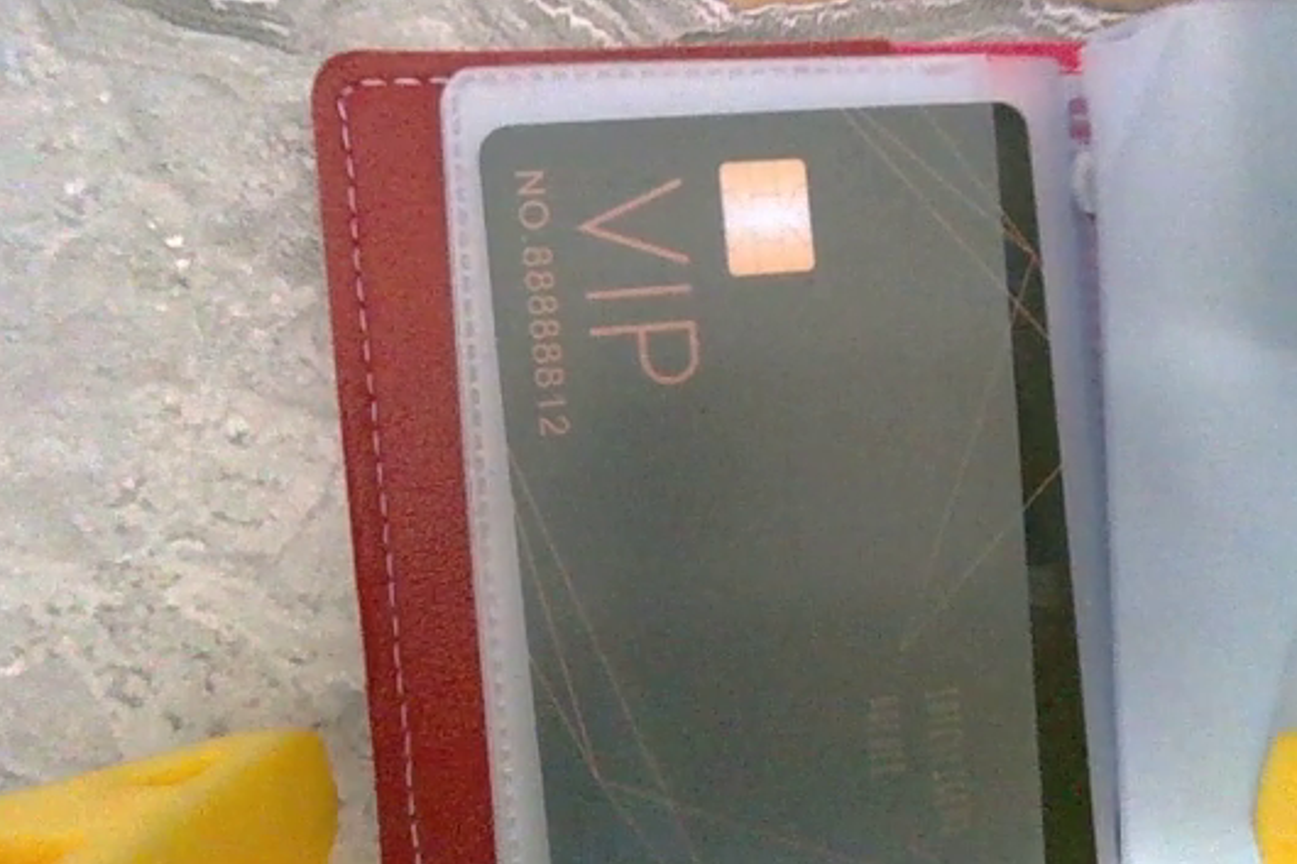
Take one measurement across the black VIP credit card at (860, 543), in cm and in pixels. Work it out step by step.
True span ~ 5.3 cm
Opposite edges: (523, 577), (1063, 523)
Span in the image = sqrt((1063 - 523)**2 + (577 - 523)**2) = 543 px
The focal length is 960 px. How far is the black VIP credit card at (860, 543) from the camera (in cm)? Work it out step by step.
Distance = focal length * true span / span in the image = 960 * 5.3 / 543 = 9.4 cm
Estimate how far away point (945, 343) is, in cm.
9.5
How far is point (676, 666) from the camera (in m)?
0.09
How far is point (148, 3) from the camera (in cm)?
9.6
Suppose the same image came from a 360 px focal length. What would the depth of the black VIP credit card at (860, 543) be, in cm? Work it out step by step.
Distance = focal length * true span / span in the image = 360 * 5.3 / 543 = 3.5 cm
